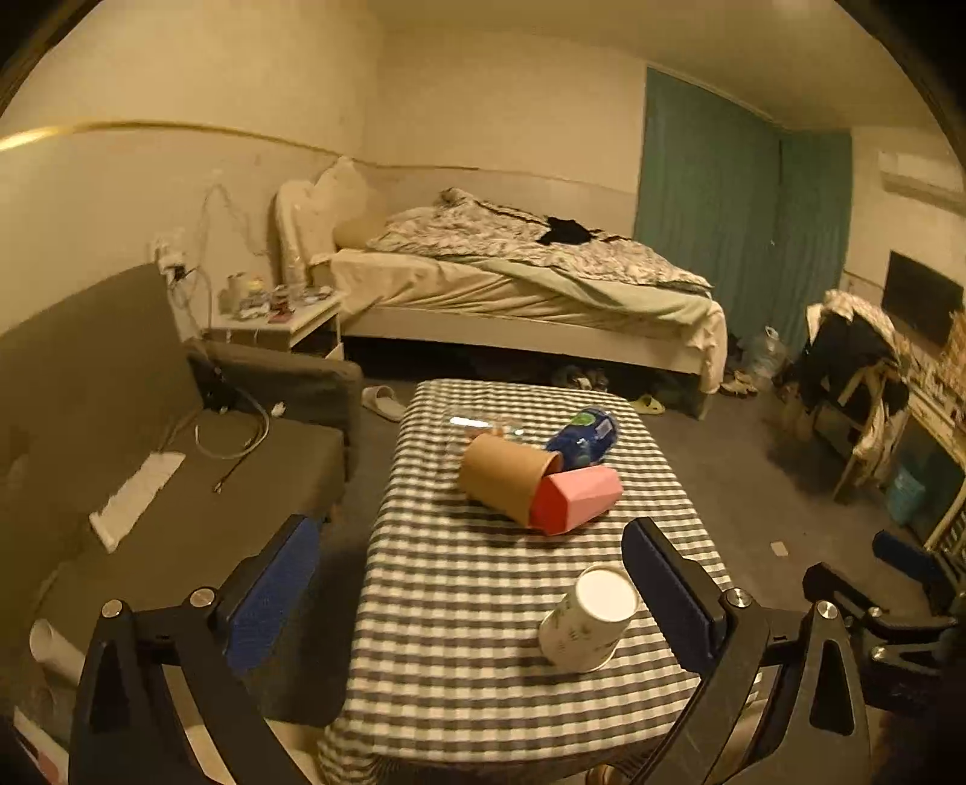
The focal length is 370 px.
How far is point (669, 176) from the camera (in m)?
2.315
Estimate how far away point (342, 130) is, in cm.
168.5
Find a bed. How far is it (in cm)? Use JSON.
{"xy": [514, 282], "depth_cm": 144.9}
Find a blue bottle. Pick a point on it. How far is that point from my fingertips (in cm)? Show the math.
Where the fingertips would meet: pixel (468, 509), depth ≈ 13.1 cm
Blue bottle: pixel (583, 436), depth ≈ 44.1 cm
Forward = object depth - fingertip depth = 44.1 - 13.1 = 31.0 cm
Right of the fingertips ≈ 14.0 cm
Down from the fingertips ≈ -0.5 cm
Total distance = √(forward² + right² + down²) = √(31.0² + 14.0² + (-0.5)²) = 34.0 cm
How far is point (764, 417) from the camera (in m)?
1.803
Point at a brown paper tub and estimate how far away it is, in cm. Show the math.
Position in the image: (508, 478)
Opposite edges: (488, 507), (519, 443)
Apparent span = √((519 - 488)² + (507 - 443)²) = 71 px
Physical span ≈ 7.3 cm
Distance = focal length × physical span / apparent span = 370 × 7.3 / 71 = 38.0 cm
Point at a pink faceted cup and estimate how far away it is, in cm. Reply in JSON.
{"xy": [578, 498], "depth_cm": 35.5}
